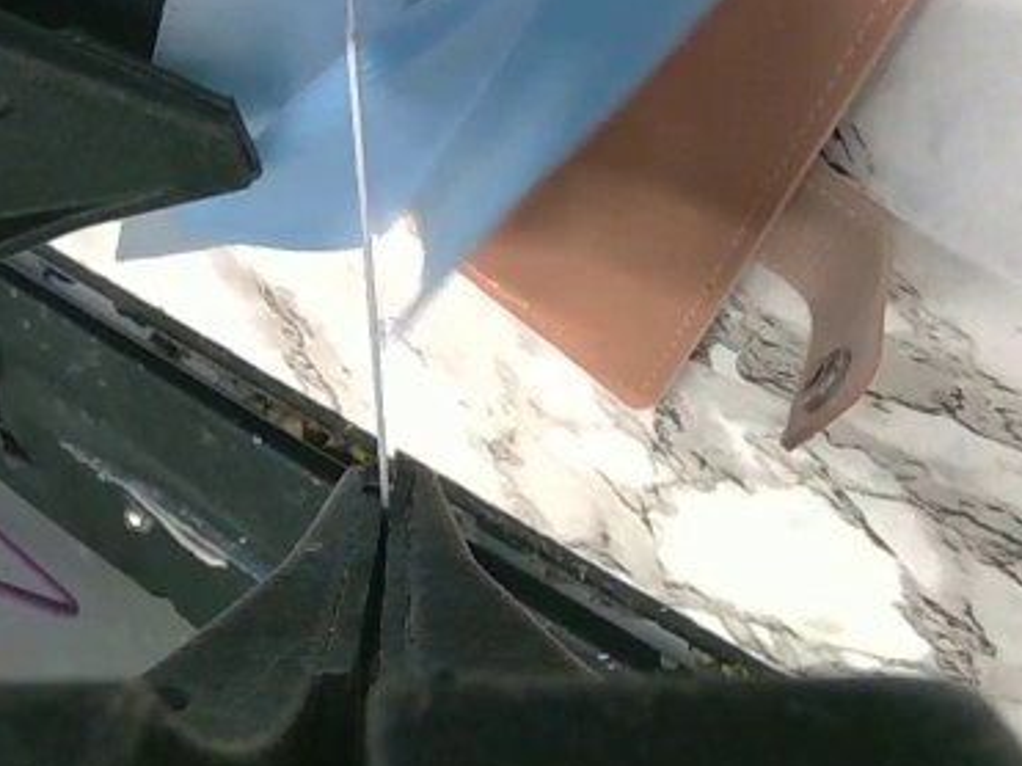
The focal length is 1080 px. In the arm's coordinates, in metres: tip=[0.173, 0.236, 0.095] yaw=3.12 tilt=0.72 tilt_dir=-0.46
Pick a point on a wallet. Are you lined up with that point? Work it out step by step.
Wallet: pixel (698, 183)
Spot straight below the gripper: (684, 260)
Gap right in the picture ≈ 0.002 m
Gap up in the picture ≈ 0.016 m
Picture right, in the arm's axes = (cos(yaw), sin(yaw)) = (cos(3.12), sin(3.12)) = (-1.000, 0.022)
Picture up, in the arm's axes = (-sin(yaw), cos(yaw)) = (-0.022, -1.000)
Move = gap right × picture right + gap up × picture up = 0.002 × (-1.000, 0.022) + 0.016 × (-0.022, -1.000) = (-0.002, -0.016) m
Goal = tip + move = (0.173, 0.236) + (-0.002, -0.016) = (0.171, 0.220) m
Length of the move = √((-0.002)² + (-0.016)²) = 0.016 m
Lined up (within 0.02 m)? 0.016 < 0.02, so yes
